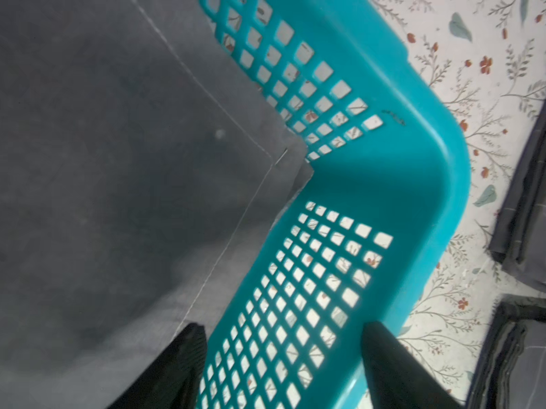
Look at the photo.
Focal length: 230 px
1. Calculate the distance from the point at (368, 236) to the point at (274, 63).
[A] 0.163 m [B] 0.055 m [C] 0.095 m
[C]
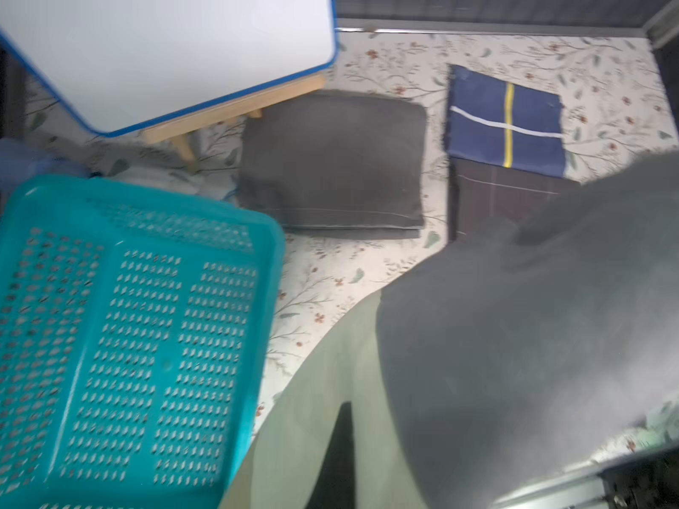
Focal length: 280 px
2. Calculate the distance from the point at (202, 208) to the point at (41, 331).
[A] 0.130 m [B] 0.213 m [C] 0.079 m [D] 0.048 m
[B]
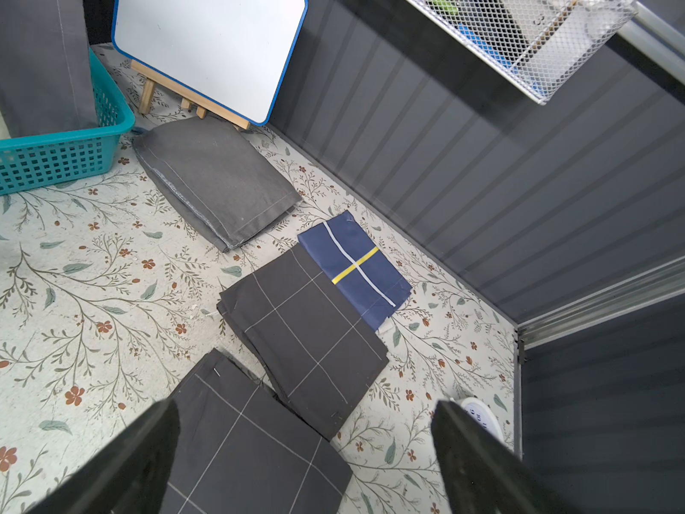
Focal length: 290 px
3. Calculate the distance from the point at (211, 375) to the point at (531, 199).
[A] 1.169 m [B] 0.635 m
[B]
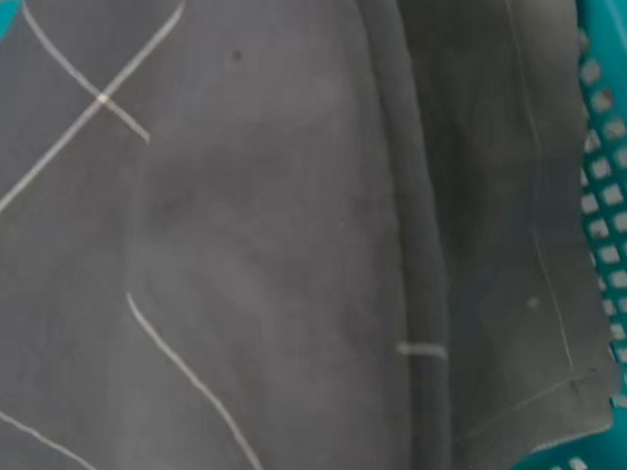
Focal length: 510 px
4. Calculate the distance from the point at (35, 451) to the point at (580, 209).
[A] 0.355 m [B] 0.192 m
[B]
